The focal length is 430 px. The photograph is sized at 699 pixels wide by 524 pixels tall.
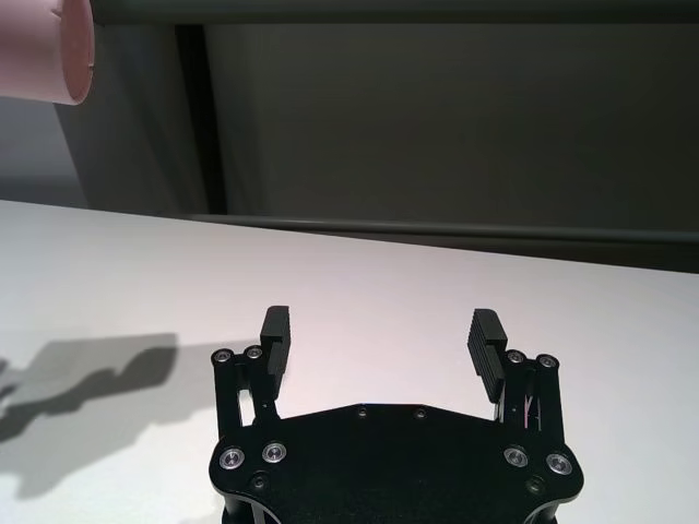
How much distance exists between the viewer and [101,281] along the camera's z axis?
40.2 centimetres

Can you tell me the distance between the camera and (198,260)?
43.5 cm

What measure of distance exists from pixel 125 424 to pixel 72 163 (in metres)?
0.474

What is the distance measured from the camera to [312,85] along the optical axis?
2.743 ft

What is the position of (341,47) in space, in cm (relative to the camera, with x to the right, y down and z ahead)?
(-2.0, -40.8, 79.6)

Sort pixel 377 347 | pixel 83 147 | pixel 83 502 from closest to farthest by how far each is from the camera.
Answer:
pixel 83 502, pixel 377 347, pixel 83 147

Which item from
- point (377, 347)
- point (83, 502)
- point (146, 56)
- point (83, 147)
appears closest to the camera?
point (83, 502)

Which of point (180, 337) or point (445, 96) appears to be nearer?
point (180, 337)

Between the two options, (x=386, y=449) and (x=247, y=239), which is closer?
(x=386, y=449)

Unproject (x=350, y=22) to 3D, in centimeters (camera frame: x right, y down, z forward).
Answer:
(-0.3, -34.4, 60.2)

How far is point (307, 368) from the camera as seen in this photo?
0.304 metres

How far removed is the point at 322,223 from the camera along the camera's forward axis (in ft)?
2.559

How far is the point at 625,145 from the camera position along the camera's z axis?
0.830 meters

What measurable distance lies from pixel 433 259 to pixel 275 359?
30.8cm

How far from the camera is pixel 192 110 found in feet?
3.011

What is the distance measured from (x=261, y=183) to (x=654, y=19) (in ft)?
2.401

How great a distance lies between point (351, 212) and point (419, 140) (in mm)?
217

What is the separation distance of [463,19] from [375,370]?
51.5cm

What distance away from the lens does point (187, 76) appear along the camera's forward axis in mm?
883

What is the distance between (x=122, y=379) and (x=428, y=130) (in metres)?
0.730

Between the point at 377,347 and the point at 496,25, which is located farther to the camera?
the point at 496,25

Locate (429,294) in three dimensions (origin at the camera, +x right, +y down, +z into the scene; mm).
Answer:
(69, 24, 382)

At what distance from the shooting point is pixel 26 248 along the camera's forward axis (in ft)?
1.499
